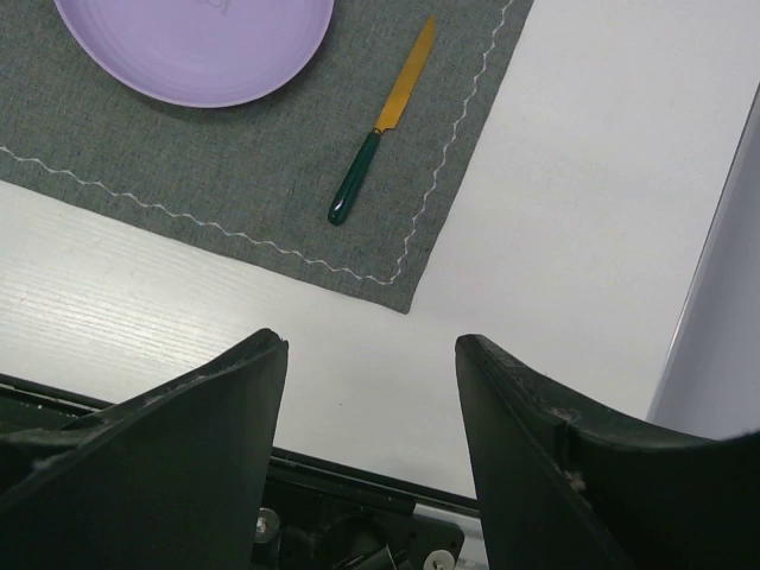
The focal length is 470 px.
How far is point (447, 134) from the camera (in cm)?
40.2
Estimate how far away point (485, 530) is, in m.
0.112
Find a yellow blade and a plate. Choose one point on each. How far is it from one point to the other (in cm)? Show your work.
Yellow blade: pixel (378, 130), depth ≈ 38.6 cm
Plate: pixel (196, 40), depth ≈ 35.5 cm
Gap across the image ≈ 15.2 cm
Depth gap = 38.6 − 35.5 = 3.1 cm
Total distance = √(gap across the image² + depth gap²) = √(15.2² + 3.1²) = 15.5 cm
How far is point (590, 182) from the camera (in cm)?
43.2
